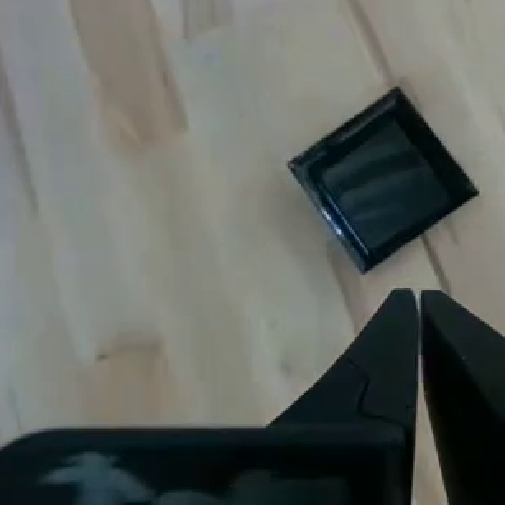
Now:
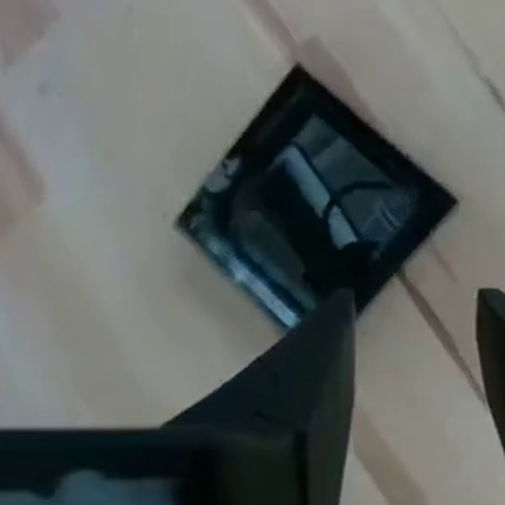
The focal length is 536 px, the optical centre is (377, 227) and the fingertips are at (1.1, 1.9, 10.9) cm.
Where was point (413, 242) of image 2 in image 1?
[438, 216]
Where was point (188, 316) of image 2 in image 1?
[274, 232]
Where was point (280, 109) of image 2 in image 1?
[375, 112]
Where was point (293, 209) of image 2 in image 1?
[366, 180]
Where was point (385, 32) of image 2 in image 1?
[453, 86]
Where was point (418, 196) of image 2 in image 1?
[449, 187]
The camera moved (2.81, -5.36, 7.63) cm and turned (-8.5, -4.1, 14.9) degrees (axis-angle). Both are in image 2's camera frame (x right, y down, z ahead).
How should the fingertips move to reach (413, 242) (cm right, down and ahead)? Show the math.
Same point in image 1: (438, 216)
Lens distortion: small
Corrected for the turn = (438, 216) rotated by (8.5, 4.1, -14.9) degrees = (463, 115)
Parallax in y = 115 - 242 = -127 px
Pixels from centre = 115 - 227 = -112 px
Depth = (focal length * move down - pixels from centre * move ahead) / parallax = (536 * (-5.36) - (-112) * 7.63) / (-127) = (-2872.96 - (-854.56)) / (-127) = -2018.4 / (-127) = 15.9 cm
Right of the camera = (x - centre x) * depth / focal length = (413 - 377) * 15.9 / 536 = 1.1 cm
Down from the camera = (y - centre y) * depth / focal length = (242 - 227) * 15.9 / 536 = 0.4 cm
From the fingertips = (right, down, depth) - fingertips = (1.1, 0.4, 15.9) - (1.1, 1.9, 10.9) = (0.0, -1.5, 5.0) cm
Between the fingers? no
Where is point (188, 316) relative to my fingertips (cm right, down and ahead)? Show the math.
Same point in image 1: (274, 232)
Lens distortion: small
Corrected for the turn = (274, 232) rotated by (8.5, 4.1, -14.9) degrees = (307, 175)
Parallax in y = 175 - 316 = -141 px
Pixels from centre = 175 - 227 = -52 px
Depth = (focal length * move down - pixels from centre * move ahead) / parallax = (536 * (-5.36) - (-52) * 7.63) / (-141) = (-2872.96 - (-396.76)) / (-141) = -2476.2 / (-141) = 17.6 cm
Right of the camera = (x - centre x) * depth / focal length = (188 - 377) * 17.6 / 536 = -6.2 cm
Down from the camera = (y - centre y) * depth / focal length = (316 - 227) * 17.6 / 536 = 2.9 cm
From the fingertips = (right, down, depth) - fingertips = (-6.2, 2.9, 17.6) - (1.1, 1.9, 10.9) = (-7.3, 1.0, 6.7) cm
Between the fingers? no
